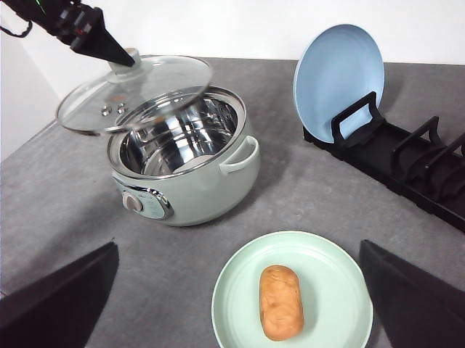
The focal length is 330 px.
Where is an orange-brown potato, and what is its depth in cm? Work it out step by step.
Pixel: (281, 302)
Edges: (259, 304), (300, 300)
Span in pixels = sqrt((300 - 259)**2 + (304 - 300)**2) = 41 px
Physical span ~ 4.9 cm
Distance from the camera = focal length * physical span / span in pixels = 330 * 4.9 / 41 = 39.4 cm
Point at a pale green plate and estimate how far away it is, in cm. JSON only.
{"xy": [240, 289], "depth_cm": 45.5}
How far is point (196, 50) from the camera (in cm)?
101.6
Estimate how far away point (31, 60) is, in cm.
142.5
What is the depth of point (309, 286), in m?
0.44
